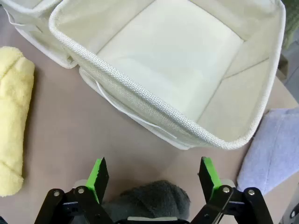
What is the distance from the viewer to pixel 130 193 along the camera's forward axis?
19.6cm

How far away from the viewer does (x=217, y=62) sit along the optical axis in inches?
11.26

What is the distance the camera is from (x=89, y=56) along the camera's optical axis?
0.122 metres

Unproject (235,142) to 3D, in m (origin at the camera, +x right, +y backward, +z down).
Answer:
(0.068, -0.120, 0.021)

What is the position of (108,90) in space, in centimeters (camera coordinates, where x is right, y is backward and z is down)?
(-4.6, -18.6, -2.9)

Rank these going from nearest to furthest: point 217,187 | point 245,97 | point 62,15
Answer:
point 217,187
point 62,15
point 245,97

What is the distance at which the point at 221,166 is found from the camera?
0.856 feet

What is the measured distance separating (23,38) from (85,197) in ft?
1.129

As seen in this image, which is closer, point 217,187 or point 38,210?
point 217,187

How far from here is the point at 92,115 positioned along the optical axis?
247mm

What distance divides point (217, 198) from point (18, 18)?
0.295 m

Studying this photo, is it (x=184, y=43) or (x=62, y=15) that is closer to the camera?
(x=62, y=15)

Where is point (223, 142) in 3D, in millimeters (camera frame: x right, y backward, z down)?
(56, -119, 20)

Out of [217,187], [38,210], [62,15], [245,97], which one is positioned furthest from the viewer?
[38,210]

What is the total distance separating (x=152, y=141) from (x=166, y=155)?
3.1 cm

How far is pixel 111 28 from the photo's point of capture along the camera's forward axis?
24.3cm

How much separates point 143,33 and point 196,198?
0.296m

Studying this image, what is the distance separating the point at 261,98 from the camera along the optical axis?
134mm

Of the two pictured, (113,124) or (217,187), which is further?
(113,124)

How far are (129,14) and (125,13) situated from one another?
0.59 inches

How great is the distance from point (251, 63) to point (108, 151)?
245mm

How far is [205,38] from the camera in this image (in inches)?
11.52

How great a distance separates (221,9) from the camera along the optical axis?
0.897 ft
